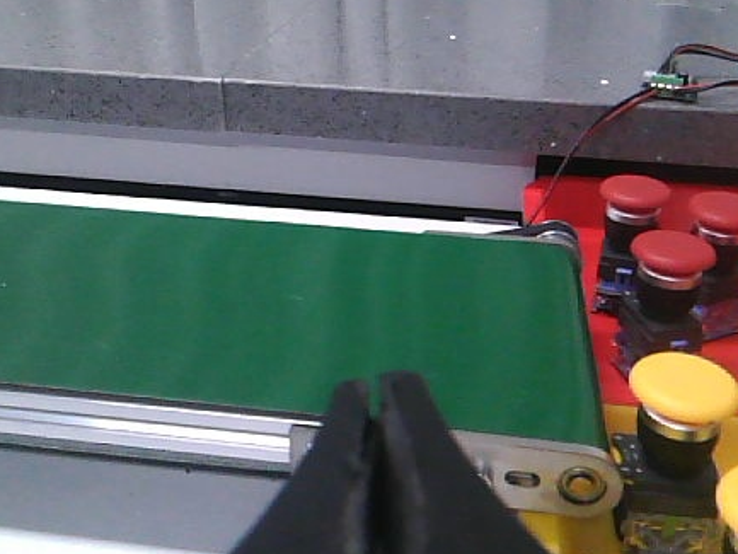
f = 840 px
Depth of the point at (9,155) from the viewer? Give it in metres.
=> Looks like 0.638 metres.
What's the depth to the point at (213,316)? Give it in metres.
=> That's 0.357 metres.
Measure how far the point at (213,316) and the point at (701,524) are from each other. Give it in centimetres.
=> Roughly 20.7 centimetres.
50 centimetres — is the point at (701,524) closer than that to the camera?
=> Yes
